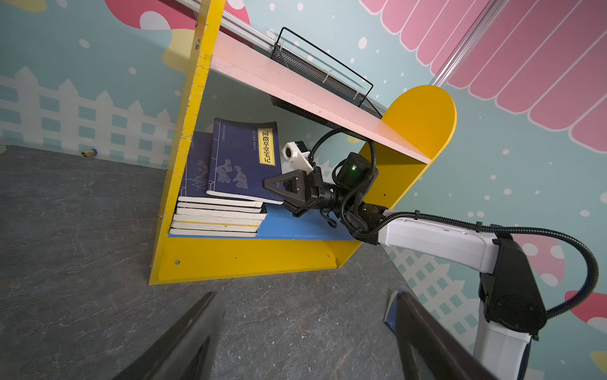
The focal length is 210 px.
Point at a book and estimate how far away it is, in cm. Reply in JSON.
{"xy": [245, 156], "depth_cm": 40.3}
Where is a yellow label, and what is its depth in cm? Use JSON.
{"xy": [264, 133], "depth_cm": 45.7}
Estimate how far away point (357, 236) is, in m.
0.422
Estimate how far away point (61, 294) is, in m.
0.334
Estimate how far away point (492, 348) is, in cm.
32.7
